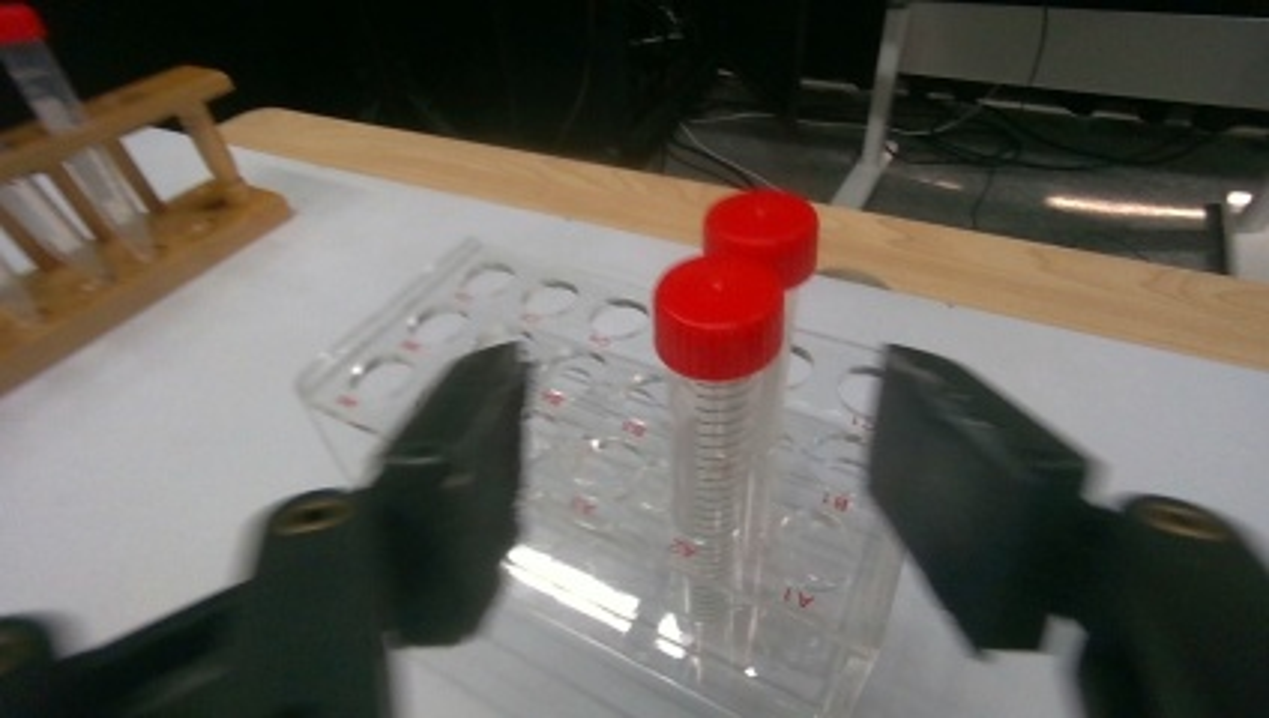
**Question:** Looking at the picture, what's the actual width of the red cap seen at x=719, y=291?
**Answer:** 0.019 metres

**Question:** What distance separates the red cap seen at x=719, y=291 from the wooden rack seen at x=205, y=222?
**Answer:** 0.372 metres

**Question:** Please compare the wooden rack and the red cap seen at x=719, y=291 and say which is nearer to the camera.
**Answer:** the red cap

